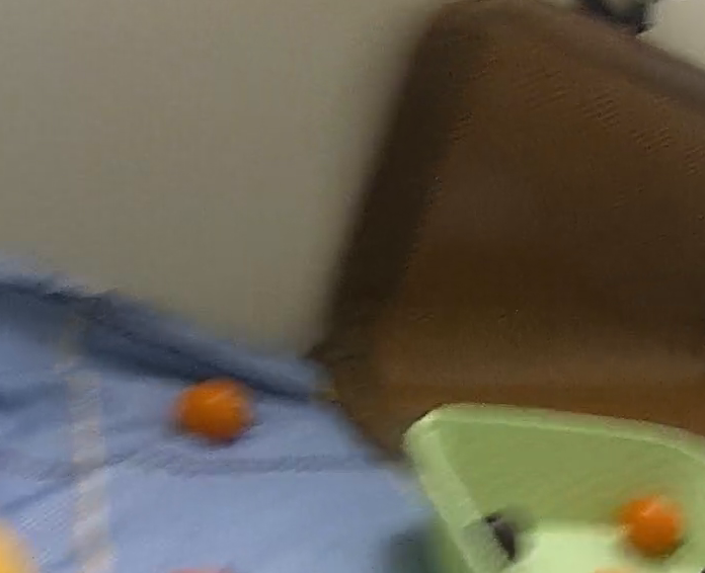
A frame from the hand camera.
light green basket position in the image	column 554, row 453
